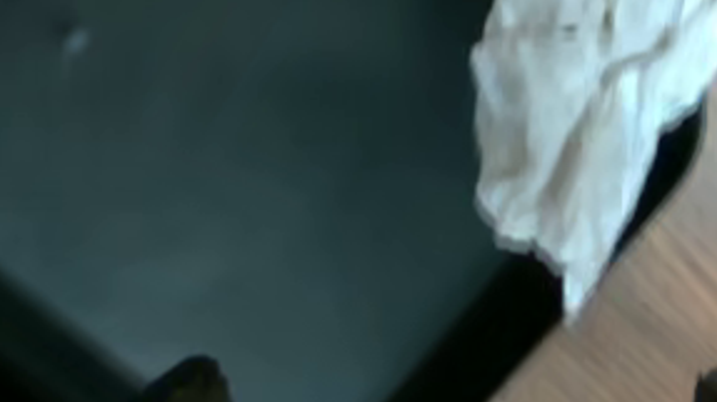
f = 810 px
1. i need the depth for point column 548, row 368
21.9 centimetres
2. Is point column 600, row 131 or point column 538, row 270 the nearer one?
point column 600, row 131
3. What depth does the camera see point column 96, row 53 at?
22.0 centimetres
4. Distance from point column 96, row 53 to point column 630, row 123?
14.1 centimetres
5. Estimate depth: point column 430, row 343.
22.0 centimetres
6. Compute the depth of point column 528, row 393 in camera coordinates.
22.1 centimetres
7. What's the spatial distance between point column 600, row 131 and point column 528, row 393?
9.3 centimetres
